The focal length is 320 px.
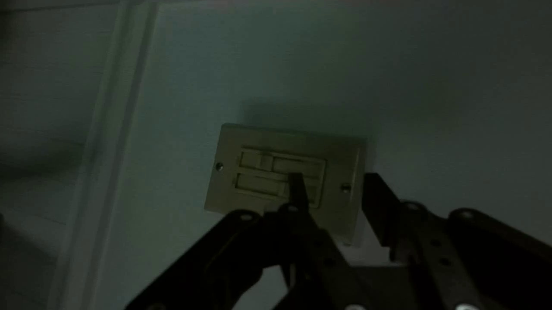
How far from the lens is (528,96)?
0.710ft

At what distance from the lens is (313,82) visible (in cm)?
27.3

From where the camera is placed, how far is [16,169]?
0.39 meters

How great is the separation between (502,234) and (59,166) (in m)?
0.42

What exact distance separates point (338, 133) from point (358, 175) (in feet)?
0.20

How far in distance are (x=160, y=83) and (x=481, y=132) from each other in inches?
11.54

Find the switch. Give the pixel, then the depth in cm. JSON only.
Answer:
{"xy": [280, 170], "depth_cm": 22.0}

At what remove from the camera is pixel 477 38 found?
0.23 meters

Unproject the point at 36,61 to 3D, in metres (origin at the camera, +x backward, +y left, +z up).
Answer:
(-0.403, 0.307, 0.121)

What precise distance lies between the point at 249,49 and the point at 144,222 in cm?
19.8

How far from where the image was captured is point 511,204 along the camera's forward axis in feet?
0.69

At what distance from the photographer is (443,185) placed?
227 millimetres

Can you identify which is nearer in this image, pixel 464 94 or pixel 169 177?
pixel 464 94

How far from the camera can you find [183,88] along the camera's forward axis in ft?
1.05

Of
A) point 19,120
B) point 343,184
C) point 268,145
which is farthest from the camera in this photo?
point 19,120

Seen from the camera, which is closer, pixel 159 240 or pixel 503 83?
pixel 503 83

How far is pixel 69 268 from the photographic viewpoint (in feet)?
1.10

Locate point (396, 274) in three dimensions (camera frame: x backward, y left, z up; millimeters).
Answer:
(-93, -35, -35)
